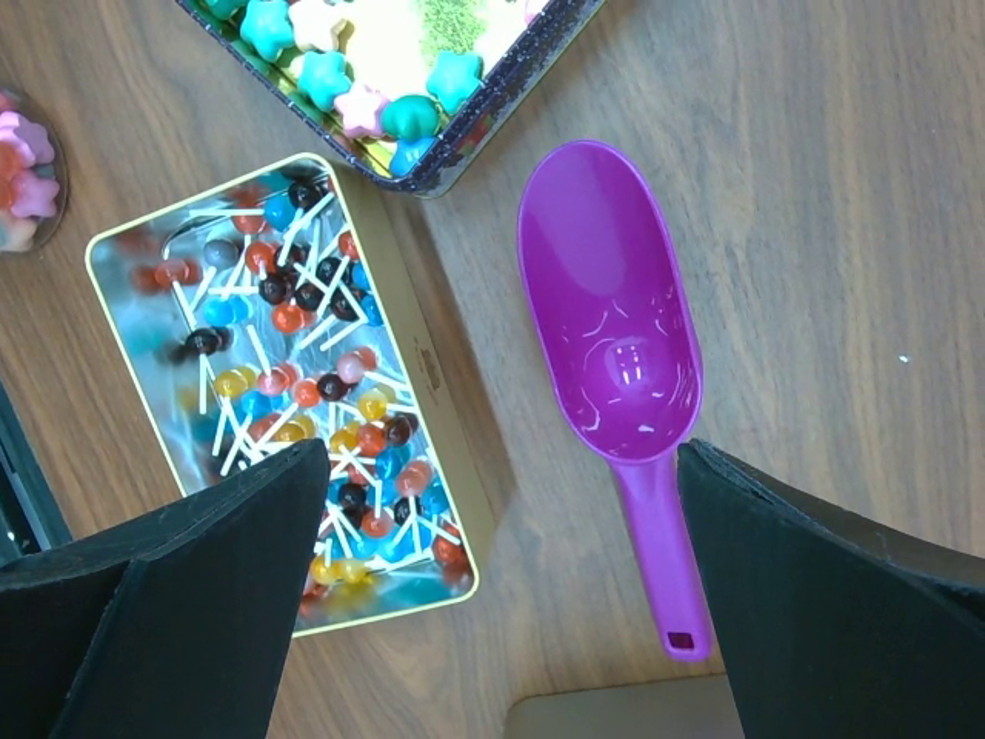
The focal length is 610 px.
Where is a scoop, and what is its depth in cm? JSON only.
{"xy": [604, 285], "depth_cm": 24.4}
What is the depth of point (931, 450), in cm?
26.4
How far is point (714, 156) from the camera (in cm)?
25.1
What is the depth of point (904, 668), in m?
0.065
